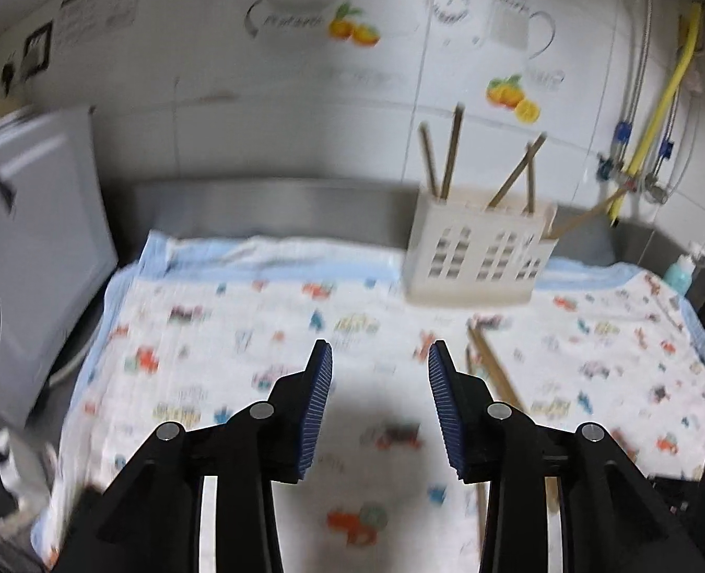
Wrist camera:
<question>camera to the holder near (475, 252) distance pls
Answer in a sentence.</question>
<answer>In camera coordinates, the holder near (475, 252) has a depth of 350 millimeters.</answer>
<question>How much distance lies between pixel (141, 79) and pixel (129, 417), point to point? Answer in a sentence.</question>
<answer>Taking depth into account, pixel (141, 79) and pixel (129, 417) are 417 millimeters apart.</answer>
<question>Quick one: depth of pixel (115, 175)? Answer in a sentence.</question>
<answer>Pixel (115, 175) is at a depth of 381 millimeters.</answer>
